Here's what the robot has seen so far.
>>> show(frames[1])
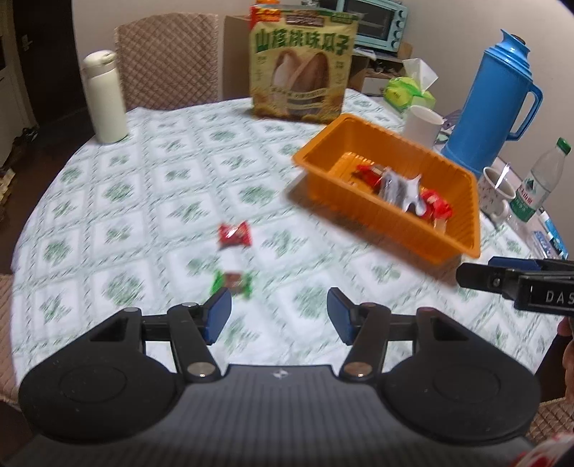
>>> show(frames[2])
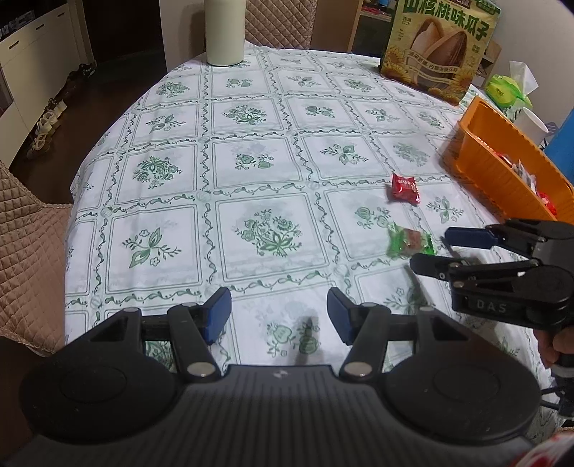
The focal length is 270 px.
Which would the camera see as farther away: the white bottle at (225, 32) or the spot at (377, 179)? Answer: The white bottle at (225, 32), it's more distant.
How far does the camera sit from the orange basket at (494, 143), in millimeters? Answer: Around 354 millimetres.
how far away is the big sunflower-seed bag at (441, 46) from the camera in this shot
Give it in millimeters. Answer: It's roughly 338 millimetres from the lens.
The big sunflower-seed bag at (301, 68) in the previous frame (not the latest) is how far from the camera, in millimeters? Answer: That's 438 millimetres.
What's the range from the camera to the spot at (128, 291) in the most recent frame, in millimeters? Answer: Around 184 millimetres.
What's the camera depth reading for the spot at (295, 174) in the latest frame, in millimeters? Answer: The camera is 264 millimetres from the spot at (295, 174) in the latest frame.
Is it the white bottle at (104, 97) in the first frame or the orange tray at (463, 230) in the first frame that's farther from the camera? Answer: It would be the white bottle.
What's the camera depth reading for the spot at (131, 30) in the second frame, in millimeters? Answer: The camera is 1808 millimetres from the spot at (131, 30) in the second frame.
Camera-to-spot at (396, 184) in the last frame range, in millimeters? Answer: Looks like 250 millimetres.
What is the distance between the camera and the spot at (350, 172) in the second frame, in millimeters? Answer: Somewhere near 273 millimetres.
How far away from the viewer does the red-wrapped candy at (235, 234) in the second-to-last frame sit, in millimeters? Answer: It's roughly 308 millimetres from the lens.
